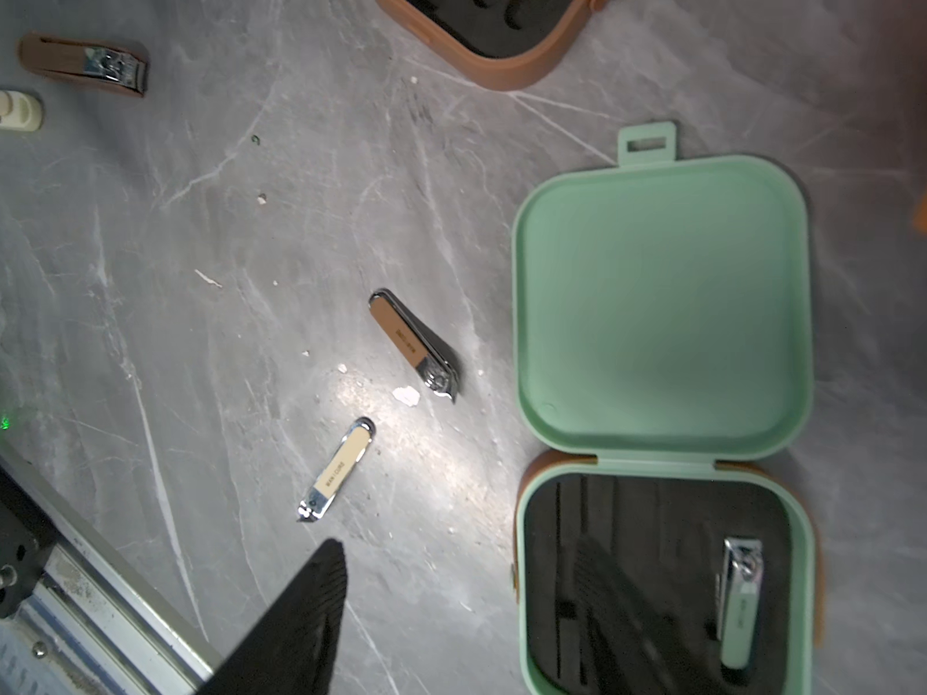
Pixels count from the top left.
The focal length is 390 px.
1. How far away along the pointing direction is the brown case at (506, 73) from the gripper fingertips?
0.122 m
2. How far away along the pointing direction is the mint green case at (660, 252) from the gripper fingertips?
0.097 m
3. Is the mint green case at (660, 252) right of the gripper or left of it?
Right
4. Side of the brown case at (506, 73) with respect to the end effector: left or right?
Right
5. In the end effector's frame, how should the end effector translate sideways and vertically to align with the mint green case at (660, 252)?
Right 0.090 m; up 0.047 m
